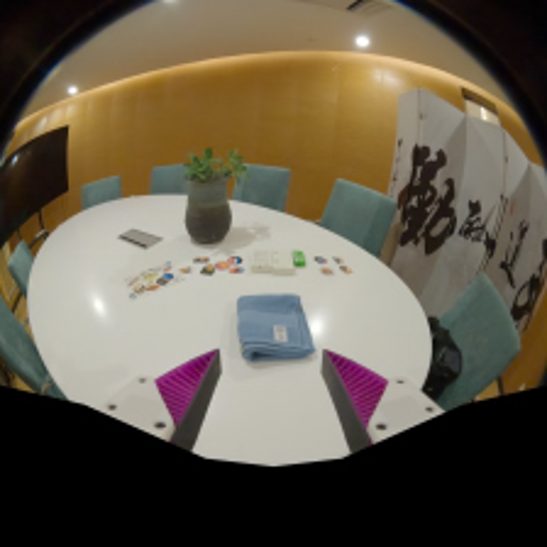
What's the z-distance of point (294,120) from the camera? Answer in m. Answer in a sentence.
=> Point (294,120) sits about 2.31 m away.
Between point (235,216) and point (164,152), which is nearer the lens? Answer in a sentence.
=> Point (235,216) is closest.
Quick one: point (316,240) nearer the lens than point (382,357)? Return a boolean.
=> false
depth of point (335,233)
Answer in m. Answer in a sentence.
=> I'd estimate 1.46 m.
